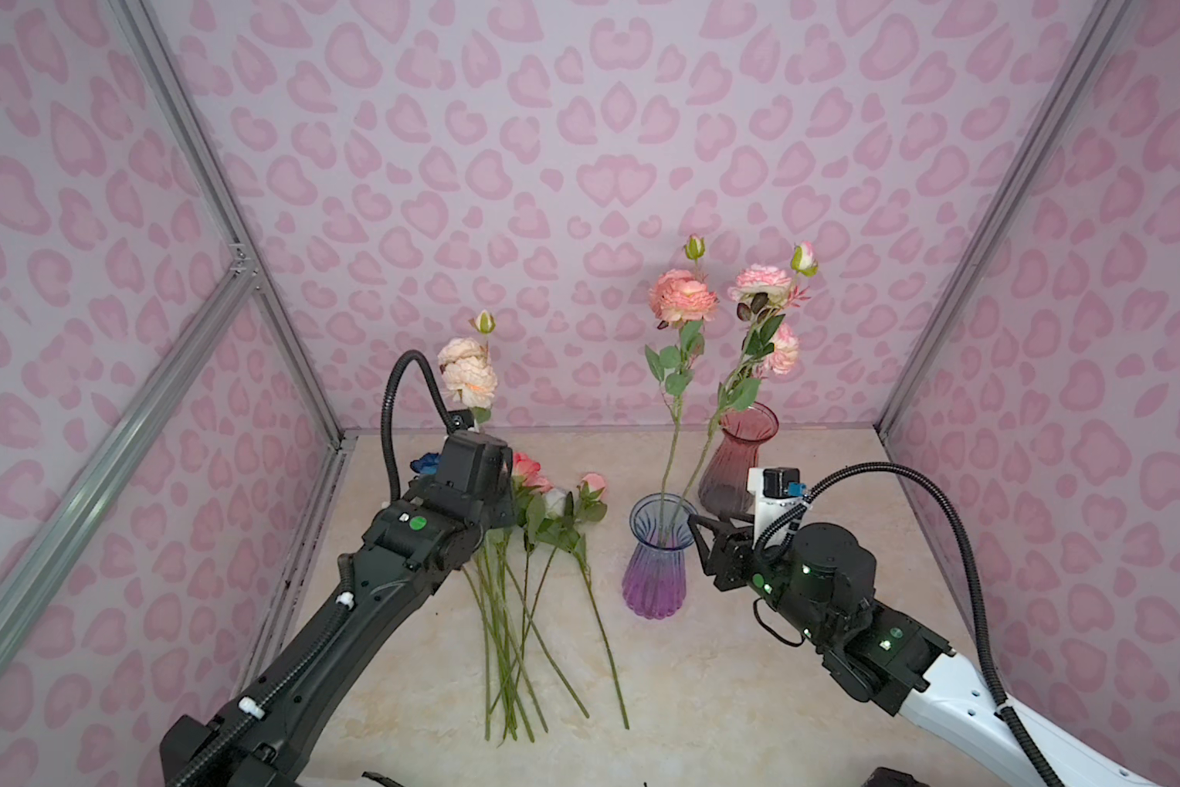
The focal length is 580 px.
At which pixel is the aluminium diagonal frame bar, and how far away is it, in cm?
(59, 541), 58.9 cm
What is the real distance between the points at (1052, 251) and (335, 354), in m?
1.19
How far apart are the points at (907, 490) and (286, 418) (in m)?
1.24
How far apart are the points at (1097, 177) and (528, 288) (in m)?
0.82
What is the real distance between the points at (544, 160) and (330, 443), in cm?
75.0
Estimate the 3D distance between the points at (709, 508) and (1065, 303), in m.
0.60
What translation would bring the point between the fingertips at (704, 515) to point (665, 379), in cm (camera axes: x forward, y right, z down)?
4.1, -4.3, -17.8
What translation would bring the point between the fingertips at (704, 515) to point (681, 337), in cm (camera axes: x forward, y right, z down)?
3.1, -2.4, -23.1
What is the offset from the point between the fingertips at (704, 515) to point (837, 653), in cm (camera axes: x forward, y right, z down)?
-18.9, 8.3, 11.7
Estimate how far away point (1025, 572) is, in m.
0.90
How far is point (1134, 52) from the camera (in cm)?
70.8
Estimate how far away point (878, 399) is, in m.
1.22
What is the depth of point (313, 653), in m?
0.45
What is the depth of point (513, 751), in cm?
83.0
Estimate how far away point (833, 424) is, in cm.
125.3
